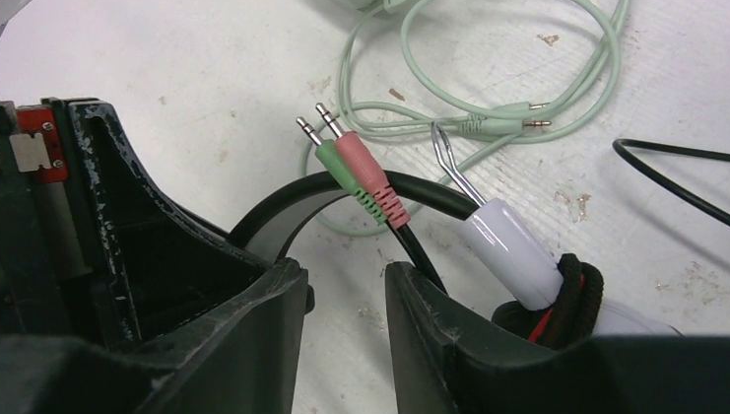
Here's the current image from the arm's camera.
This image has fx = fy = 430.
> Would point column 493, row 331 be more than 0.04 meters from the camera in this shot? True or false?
true
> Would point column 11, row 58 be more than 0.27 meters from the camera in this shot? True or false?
true
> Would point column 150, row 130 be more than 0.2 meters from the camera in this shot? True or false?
true
